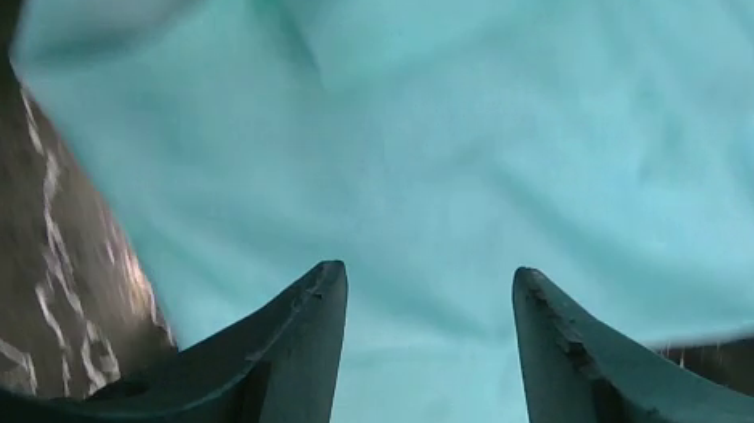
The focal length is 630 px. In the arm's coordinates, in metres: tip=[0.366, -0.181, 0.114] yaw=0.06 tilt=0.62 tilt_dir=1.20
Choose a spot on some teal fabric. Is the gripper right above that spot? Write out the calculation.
Teal fabric: at (618, 47)
Where the gripper would land: (360, 176)
Gap right in the picture ≈ 0.107 m
Gap up in the picture ≈ 0.046 m
Picture right, in the arm's axes = (cos(yaw), sin(yaw)) = (cos(0.06), sin(0.06)) = (0.998, 0.060)
Picture up, in the arm's axes = (-sin(yaw), cos(yaw)) = (-0.060, 0.998)
Move = gap right × picture right + gap up × picture up = 0.107 × (0.998, 0.060) + 0.046 × (-0.060, 0.998) = (0.104, 0.052) m
Goal = tip + move = (0.366, -0.181) + (0.104, 0.052) = (0.470, -0.129) m
Distance to move = √(0.104² + 0.052²) = 0.116 m
Lined up (within 0.02 m)? 0.116 ≥ 0.02, so no
